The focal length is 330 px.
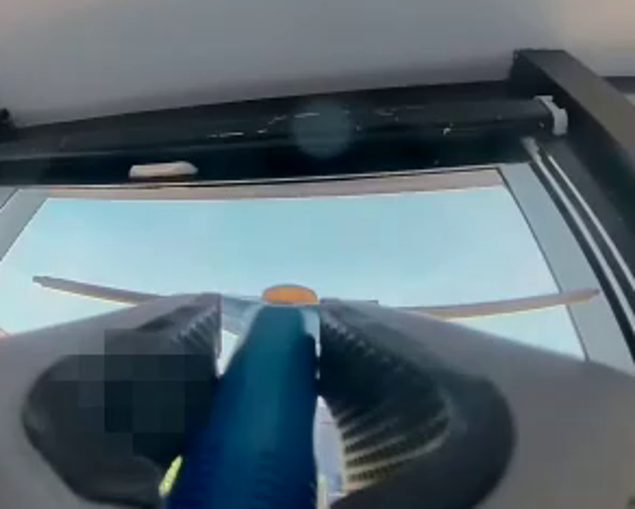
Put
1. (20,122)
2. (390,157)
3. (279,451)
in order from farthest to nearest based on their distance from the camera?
(20,122) > (390,157) > (279,451)

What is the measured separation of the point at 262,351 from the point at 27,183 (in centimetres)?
44.0

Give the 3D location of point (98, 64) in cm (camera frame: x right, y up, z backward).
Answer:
(-30.8, 25.0, -34.4)

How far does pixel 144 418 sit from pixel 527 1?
486mm

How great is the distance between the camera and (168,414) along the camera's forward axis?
88mm

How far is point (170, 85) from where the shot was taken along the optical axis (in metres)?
0.378

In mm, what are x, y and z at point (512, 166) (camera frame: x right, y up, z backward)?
(224, 87, -347)

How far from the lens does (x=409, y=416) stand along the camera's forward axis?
84mm

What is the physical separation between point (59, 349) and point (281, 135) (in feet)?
0.889

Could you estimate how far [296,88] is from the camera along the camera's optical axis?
0.384 m

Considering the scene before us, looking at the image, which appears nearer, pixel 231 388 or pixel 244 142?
pixel 231 388

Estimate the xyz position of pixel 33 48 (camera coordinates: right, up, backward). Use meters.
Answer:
(-0.424, 0.276, -0.313)

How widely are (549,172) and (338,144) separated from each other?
0.205m

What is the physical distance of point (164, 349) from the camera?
81 mm

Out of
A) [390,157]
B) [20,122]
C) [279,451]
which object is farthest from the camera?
[20,122]

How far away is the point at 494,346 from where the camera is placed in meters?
0.082

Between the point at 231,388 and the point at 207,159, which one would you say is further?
the point at 207,159

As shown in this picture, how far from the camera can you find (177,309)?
98mm

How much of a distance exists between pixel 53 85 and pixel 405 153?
52.6 cm

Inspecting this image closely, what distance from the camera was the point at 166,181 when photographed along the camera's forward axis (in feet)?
1.026

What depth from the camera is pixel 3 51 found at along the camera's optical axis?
309 mm

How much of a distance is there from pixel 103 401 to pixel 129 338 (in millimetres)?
17

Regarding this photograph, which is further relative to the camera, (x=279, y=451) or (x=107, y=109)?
(x=107, y=109)
